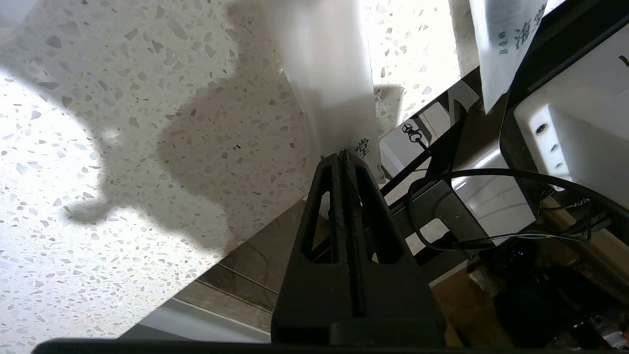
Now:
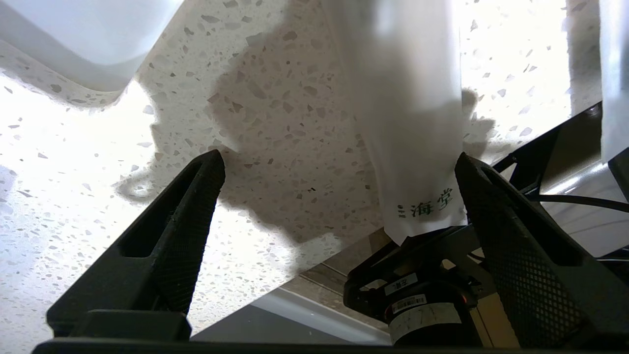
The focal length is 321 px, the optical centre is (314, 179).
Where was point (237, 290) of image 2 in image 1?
[159, 277]
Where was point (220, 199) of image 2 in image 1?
[139, 158]
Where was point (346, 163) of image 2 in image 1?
[270, 118]
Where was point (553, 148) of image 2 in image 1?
[458, 141]
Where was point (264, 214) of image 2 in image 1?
[188, 177]
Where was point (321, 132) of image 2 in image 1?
[244, 81]
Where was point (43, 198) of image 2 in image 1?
out of view
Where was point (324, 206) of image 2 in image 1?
[251, 168]
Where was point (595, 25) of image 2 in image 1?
out of view
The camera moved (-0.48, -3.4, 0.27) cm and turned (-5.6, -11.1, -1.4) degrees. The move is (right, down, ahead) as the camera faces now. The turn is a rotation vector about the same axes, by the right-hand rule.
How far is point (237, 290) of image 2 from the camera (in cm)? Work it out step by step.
Same point in image 1: (159, 277)
Lens distortion: small
Corrected for the turn = (159, 277) rotated by (5.6, 11.1, 1.4) degrees = (231, 235)
Disparity in y = 235 − 290 = -55 px
Pixels from centre = 235 − 179 = 56 px
Depth = (focal length × move down − pixels from centre × move ahead) ÷ disparity = (321 × (-3.4) − 56 × 0.27) ÷ (-55) = (-1091.4 − 15.12) ÷ (-55) = -1106.52 ÷ (-55) = 20.1 cm
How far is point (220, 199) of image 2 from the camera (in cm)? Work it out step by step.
Same point in image 1: (139, 158)
Lens distortion: small
Corrected for the turn = (139, 158) rotated by (5.6, 11.1, 1.4) degrees = (212, 126)
Disparity in y = 126 − 199 = -73 px
Pixels from centre = 126 − 179 = -53 px
Depth = (focal length × move down − pixels from centre × move ahead) ÷ disparity = (321 × (-3.4) − (-53) × 0.27) ÷ (-73) = (-1091.4 − (-14.31)) ÷ (-73) = -1077.09 ÷ (-73) = 14.8 cm
